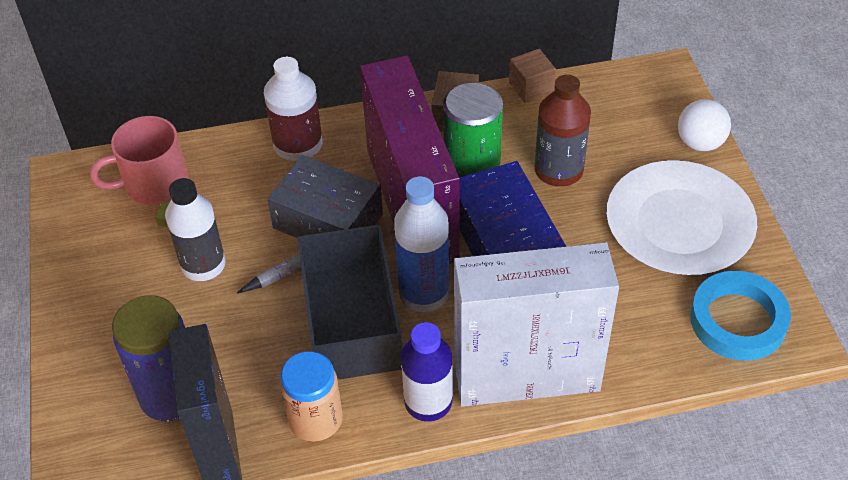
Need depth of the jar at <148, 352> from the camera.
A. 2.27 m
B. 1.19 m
B
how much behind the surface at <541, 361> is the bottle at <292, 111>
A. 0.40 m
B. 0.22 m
B
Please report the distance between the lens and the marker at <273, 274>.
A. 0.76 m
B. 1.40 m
B
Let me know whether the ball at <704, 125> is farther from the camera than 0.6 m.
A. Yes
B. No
A
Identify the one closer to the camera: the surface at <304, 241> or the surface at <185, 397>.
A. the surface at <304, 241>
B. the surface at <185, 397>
B
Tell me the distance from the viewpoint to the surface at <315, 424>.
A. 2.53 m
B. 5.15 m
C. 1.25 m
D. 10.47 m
C
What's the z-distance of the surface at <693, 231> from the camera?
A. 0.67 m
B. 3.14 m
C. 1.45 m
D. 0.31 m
C
